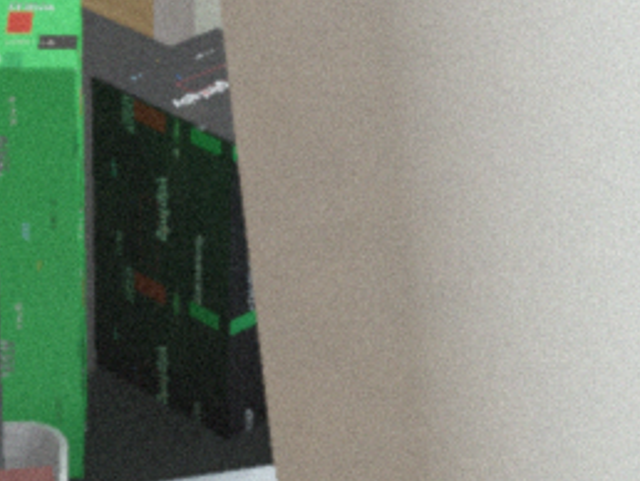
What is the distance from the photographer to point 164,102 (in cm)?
95.4

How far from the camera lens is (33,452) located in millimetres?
951

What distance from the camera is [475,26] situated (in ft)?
0.982

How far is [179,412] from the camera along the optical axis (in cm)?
100.4

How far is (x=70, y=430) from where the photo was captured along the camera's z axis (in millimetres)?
953
